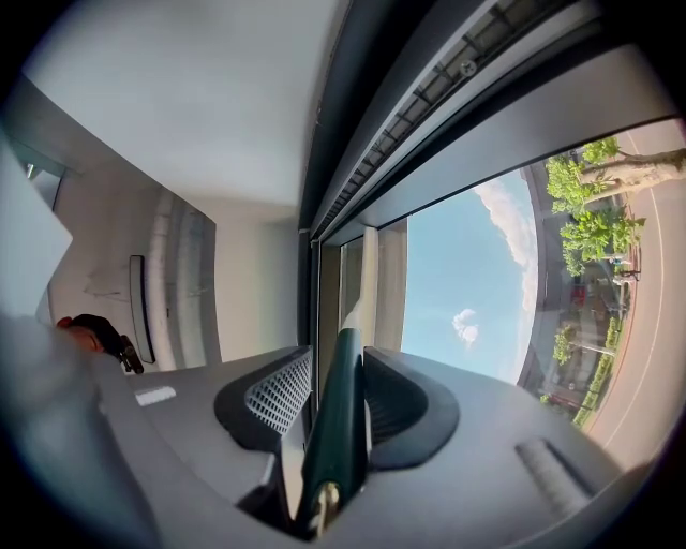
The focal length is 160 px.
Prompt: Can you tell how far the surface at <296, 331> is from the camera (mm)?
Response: 478 mm.

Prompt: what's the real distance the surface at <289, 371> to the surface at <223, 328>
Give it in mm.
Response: 489 mm.

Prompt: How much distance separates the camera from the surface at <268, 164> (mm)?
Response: 166 mm.

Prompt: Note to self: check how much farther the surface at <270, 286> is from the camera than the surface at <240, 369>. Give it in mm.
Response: 398 mm.

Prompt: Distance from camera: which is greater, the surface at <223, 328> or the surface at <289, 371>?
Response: The surface at <223, 328>.

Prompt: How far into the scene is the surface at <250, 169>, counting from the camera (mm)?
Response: 173 mm.

